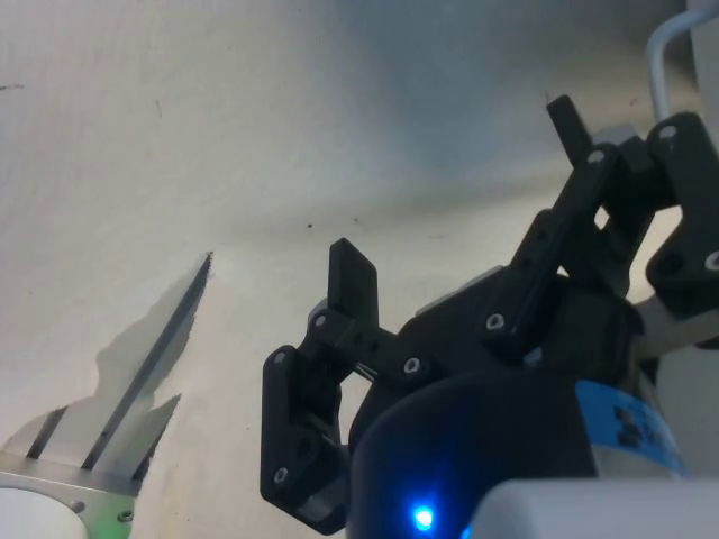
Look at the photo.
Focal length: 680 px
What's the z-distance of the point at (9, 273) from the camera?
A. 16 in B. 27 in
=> A.
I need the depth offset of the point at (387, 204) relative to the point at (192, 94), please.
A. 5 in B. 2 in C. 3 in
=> C.
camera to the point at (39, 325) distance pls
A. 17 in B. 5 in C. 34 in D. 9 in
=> A.
